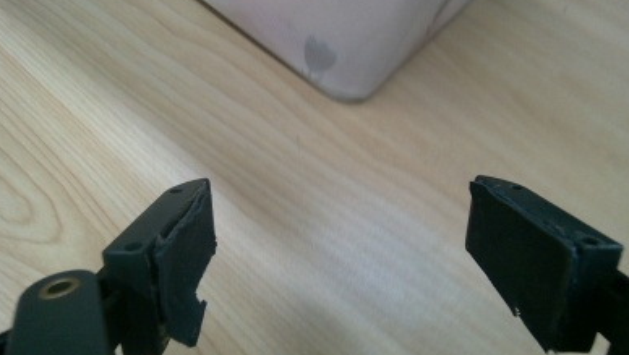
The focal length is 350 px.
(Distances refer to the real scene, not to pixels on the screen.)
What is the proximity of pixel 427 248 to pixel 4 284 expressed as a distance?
16.8 centimetres

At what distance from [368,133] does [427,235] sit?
61 millimetres

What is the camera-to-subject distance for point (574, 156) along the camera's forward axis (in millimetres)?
215

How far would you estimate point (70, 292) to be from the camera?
2.30 inches

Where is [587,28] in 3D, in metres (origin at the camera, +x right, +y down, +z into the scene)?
(0.228, -0.125, 0.291)

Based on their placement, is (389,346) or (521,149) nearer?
(389,346)

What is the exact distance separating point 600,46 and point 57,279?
37.4 centimetres

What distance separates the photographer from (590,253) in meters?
0.06

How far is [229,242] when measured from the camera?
5.82 inches

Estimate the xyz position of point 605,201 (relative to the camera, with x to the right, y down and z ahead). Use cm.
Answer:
(16.8, 1.4, 20.3)

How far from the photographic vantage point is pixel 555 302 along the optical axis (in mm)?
67

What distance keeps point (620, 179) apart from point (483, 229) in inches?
7.46

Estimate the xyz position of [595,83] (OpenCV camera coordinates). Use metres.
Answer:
(0.206, -0.069, 0.256)

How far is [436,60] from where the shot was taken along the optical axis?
232 millimetres

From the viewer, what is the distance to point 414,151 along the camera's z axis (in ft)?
0.63

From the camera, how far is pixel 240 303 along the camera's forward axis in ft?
0.45

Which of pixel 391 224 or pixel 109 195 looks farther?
pixel 391 224

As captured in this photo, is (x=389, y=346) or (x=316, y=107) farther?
(x=316, y=107)

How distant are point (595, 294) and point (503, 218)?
0.02 meters

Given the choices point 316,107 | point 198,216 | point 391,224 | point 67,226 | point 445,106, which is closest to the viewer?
point 198,216

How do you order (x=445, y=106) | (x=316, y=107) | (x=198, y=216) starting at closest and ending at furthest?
(x=198, y=216) < (x=316, y=107) < (x=445, y=106)

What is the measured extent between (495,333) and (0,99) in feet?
0.80

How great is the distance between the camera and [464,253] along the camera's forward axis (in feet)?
0.55
